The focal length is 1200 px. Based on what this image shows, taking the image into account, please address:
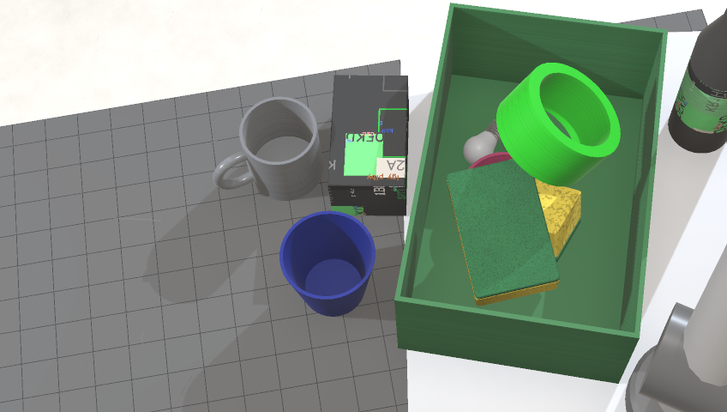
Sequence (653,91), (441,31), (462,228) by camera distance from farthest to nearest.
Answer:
(441,31) > (653,91) > (462,228)

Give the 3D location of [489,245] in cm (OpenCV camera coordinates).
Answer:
(10.8, 3.3, 101.8)

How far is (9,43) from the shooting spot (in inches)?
85.02

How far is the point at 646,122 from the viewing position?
111.6 centimetres

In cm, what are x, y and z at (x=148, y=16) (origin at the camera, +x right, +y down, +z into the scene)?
(-38.9, -34.3, 216.9)

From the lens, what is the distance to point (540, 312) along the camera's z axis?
3.605 feet

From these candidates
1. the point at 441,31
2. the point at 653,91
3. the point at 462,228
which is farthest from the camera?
the point at 441,31

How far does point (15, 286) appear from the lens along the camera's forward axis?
3.744 feet

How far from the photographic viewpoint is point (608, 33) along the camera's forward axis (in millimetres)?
1102

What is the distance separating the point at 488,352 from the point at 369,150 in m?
0.216

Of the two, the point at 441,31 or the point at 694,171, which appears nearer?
the point at 694,171

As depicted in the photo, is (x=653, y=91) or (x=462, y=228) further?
(x=653, y=91)

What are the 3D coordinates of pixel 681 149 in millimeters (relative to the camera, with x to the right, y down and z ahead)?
(310, -55, 1168)

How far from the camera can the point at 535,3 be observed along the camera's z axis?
213.9 centimetres

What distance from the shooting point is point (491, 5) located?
214.1 cm

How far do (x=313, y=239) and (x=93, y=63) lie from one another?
1156 mm

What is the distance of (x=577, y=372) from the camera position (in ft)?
3.487

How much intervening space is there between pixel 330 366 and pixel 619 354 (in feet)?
0.855

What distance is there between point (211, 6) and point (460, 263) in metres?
1.186

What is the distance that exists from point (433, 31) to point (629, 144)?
99.6 cm

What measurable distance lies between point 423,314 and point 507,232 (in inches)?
3.98

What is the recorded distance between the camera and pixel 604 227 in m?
1.133

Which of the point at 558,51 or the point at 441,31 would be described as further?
the point at 441,31
